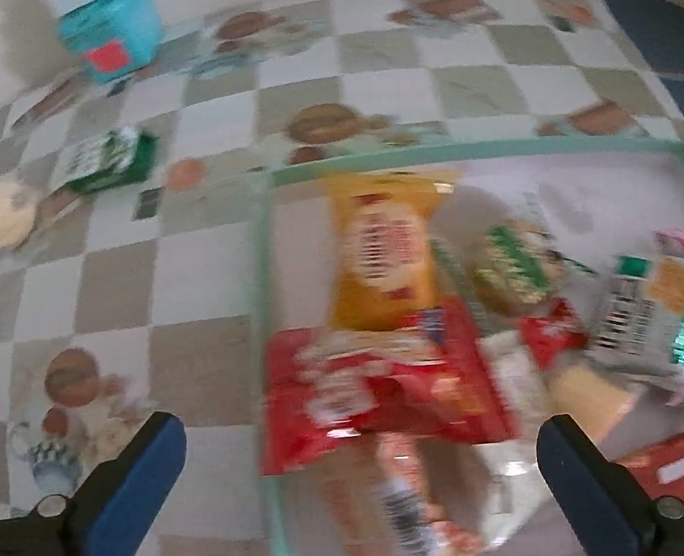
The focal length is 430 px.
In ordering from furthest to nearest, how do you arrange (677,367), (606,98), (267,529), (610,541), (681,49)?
(681,49)
(606,98)
(267,529)
(677,367)
(610,541)

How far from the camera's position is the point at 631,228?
224 mm

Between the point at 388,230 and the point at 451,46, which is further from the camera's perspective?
the point at 451,46

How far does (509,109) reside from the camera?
271 millimetres

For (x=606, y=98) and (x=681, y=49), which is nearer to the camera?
(x=606, y=98)

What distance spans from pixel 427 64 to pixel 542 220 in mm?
158

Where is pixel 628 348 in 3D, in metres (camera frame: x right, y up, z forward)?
(0.136, -0.033, 0.168)

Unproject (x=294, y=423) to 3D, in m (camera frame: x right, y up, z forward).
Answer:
(-0.016, -0.048, 0.134)

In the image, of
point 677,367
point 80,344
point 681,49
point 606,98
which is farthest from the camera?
point 681,49

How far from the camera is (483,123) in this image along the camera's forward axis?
26.7 centimetres

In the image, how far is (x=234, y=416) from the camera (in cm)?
21.2

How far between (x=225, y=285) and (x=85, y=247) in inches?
4.93

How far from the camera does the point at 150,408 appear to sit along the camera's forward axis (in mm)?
218

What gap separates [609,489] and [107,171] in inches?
12.72

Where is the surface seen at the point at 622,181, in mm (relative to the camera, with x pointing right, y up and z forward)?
(188, 67, 237)

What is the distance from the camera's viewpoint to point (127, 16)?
29.6cm

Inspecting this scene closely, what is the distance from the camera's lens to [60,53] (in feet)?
1.21

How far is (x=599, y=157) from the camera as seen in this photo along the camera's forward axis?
235 millimetres

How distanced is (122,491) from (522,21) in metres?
0.43

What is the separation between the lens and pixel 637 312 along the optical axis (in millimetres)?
171

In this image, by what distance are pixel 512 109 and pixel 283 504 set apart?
28.8cm

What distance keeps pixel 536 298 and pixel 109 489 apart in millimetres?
190

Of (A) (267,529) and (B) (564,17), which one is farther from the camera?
(B) (564,17)
